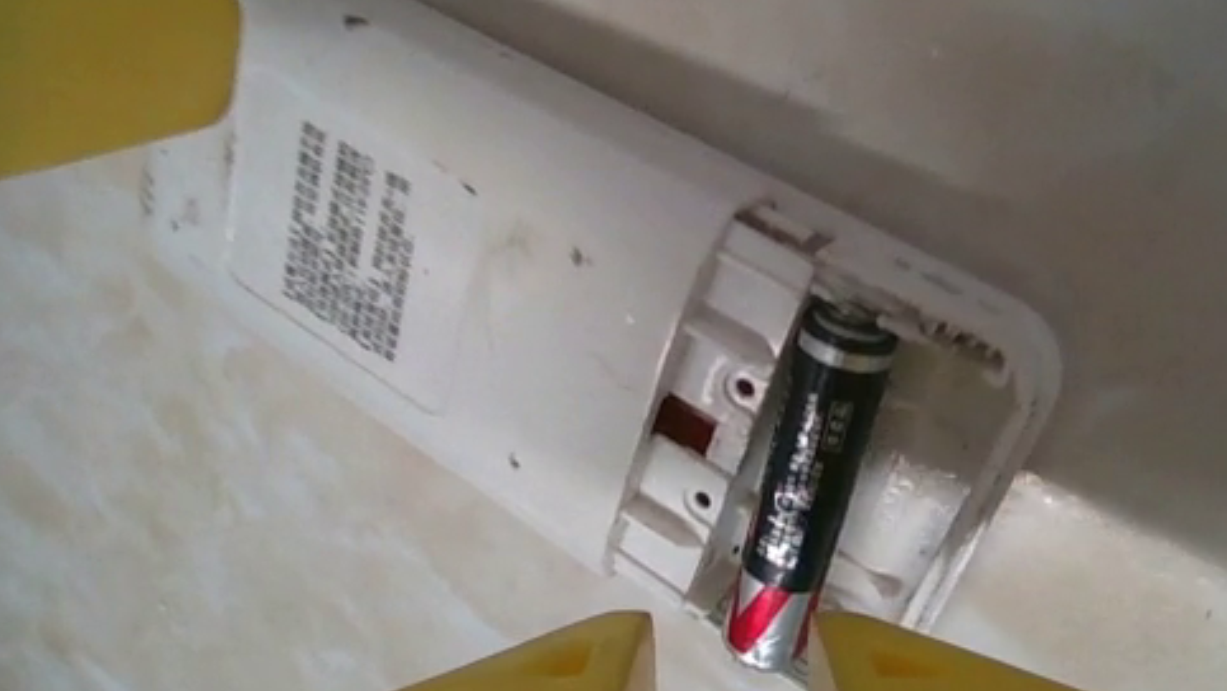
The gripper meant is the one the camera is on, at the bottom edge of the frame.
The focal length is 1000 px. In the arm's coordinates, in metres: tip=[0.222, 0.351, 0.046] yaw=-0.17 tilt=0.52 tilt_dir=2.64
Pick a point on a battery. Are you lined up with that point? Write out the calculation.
Battery: at (842, 359)
Where the gripper would land: (808, 569)
Gap right in the image ≈ 0.003 m
Gap up in the image ≈ 0.025 m
Image right, in the arm's axes = (cos(yaw), sin(yaw)) = (cos(-0.17), sin(-0.17)) = (0.986, -0.169)
Image up, in the arm's axes = (-sin(yaw), cos(yaw)) = (0.169, 0.986)
Move = gap right × image right + gap up × image up = 0.003 × (0.986, -0.169) + 0.025 × (0.169, 0.986) = (0.007, 0.024) m
Target = tip + move = (0.222, 0.351) + (0.007, 0.024) = (0.229, 0.375) m
Length of the move = √(0.007² + 0.024²) = 0.025 m
Lined up (within 0.02 m)? 0.025 ≥ 0.02, so no
